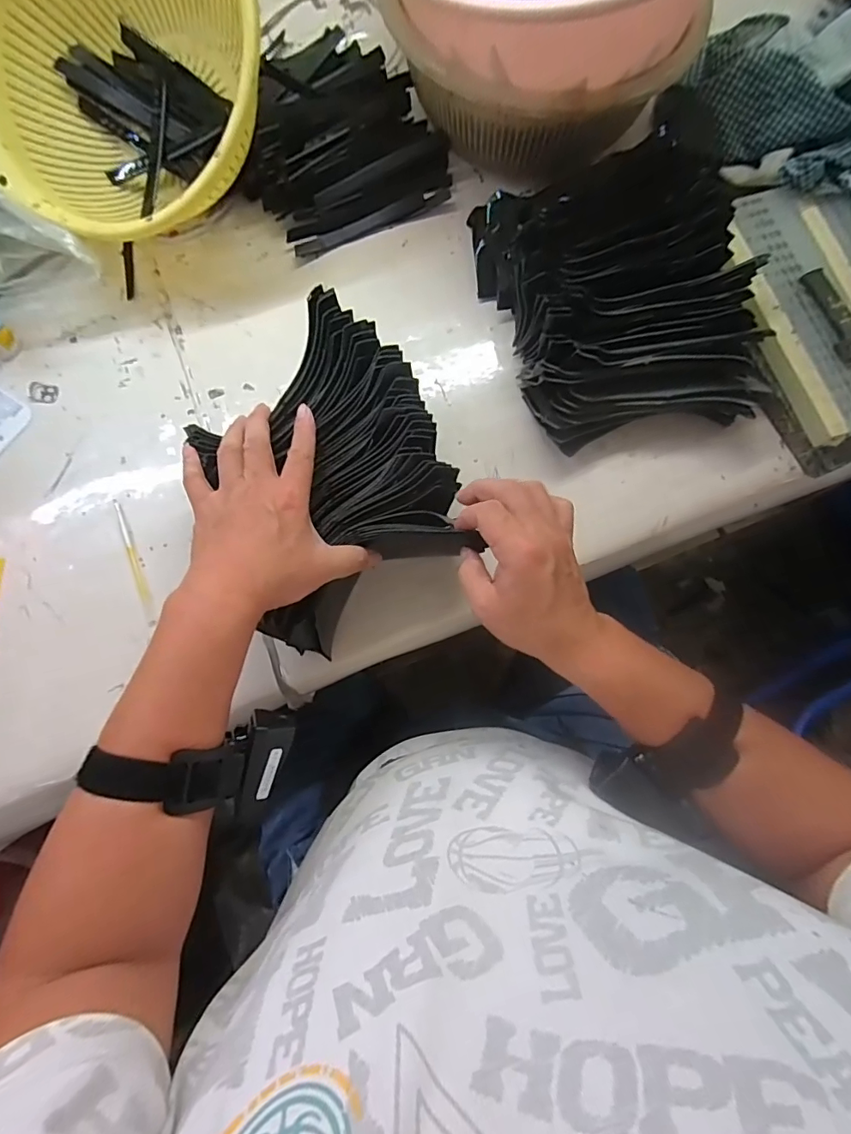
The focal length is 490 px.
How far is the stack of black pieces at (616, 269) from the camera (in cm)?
46.9
